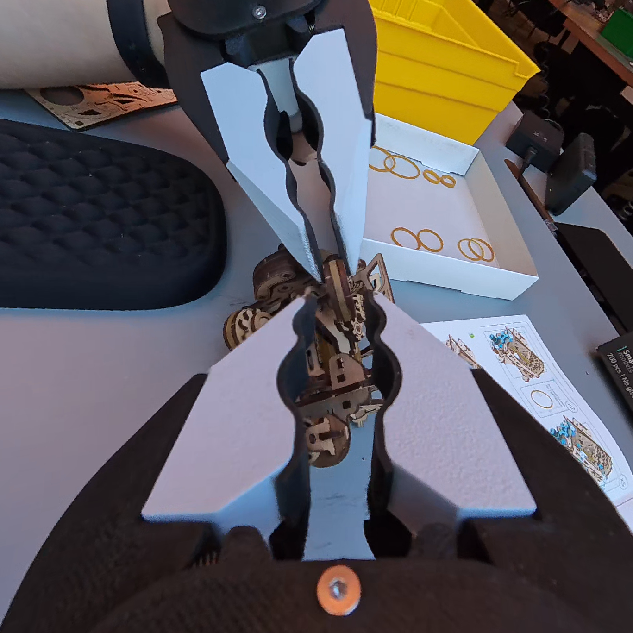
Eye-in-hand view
Q: From this vantage point, how far off is the spot at pixel (611, 485)? Write numbers in words.
A: two hundred thirty-seven millimetres
Q: How much distance separates the camera from the spot at pixel (605, 59)? Write numbers in words.
A: one thousand four hundred ninety millimetres
Q: Pick the farther one: the spot at pixel (507, 264) or the spot at pixel (479, 449).
A: the spot at pixel (507, 264)
Q: Which of the spot at pixel (576, 375) or the spot at pixel (94, 330) is the shorter distance from the camera?
A: the spot at pixel (94, 330)
Q: Say whether the spot at pixel (607, 221) is located less than 200 millimetres from the camera that shot this. True or false?
A: false
